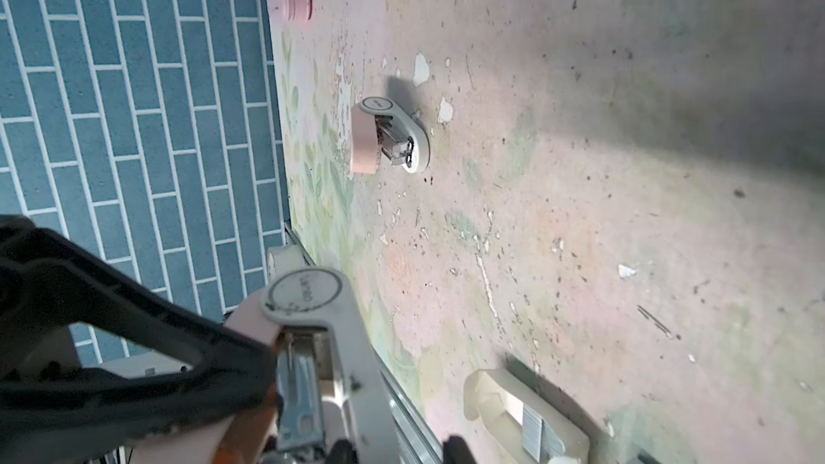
Gripper yanks the staples sideways, camera view: which way does it go, left or right?
Answer: Left.
Does the staples fall short of being as far from the camera as the opened stapler?
Answer: No.
If this photo were turned upside down, would the staples show up to the left or right of the opened stapler?
Answer: Left.
Subtracting the camera distance of the opened stapler from that of the staples, is the result positive or negative?
Answer: Positive.
